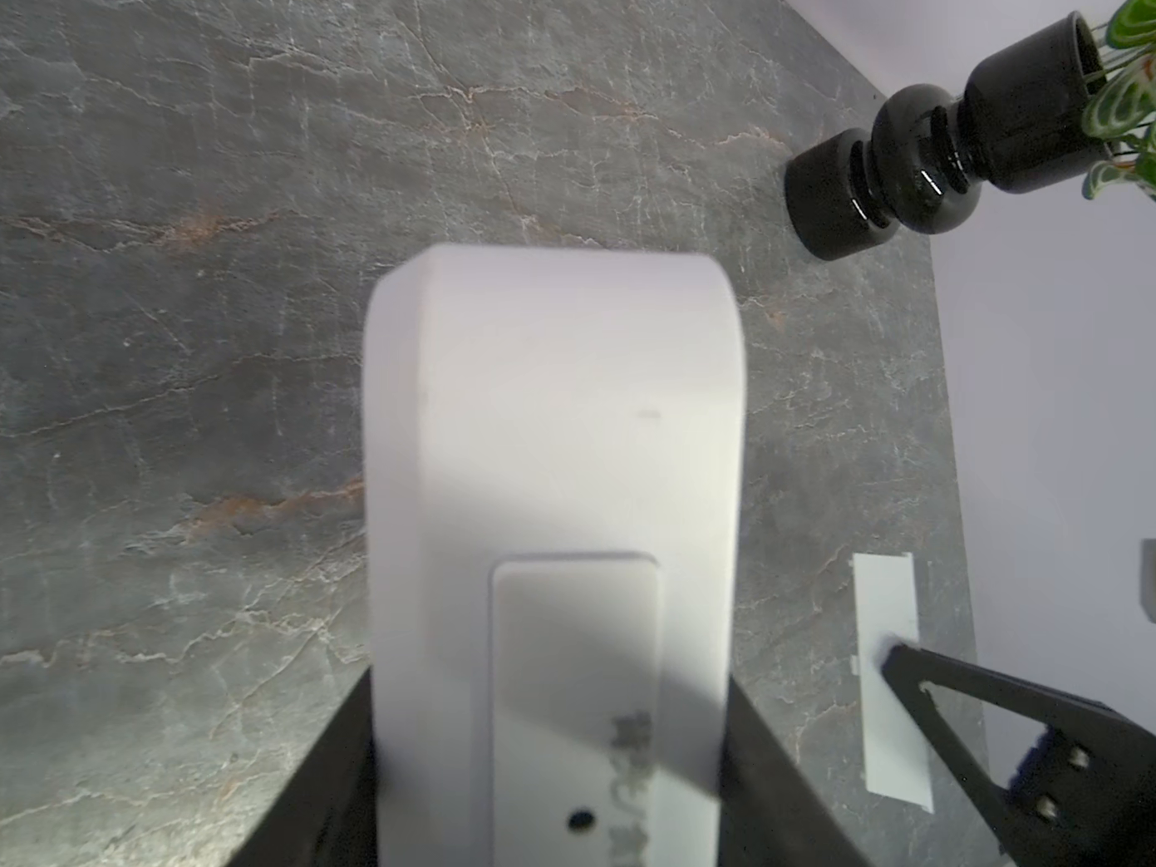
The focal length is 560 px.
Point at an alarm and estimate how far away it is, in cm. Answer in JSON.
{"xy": [554, 403], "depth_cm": 5.7}
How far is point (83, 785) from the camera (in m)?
0.172
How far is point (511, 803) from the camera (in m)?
0.062
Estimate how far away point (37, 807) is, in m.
0.166
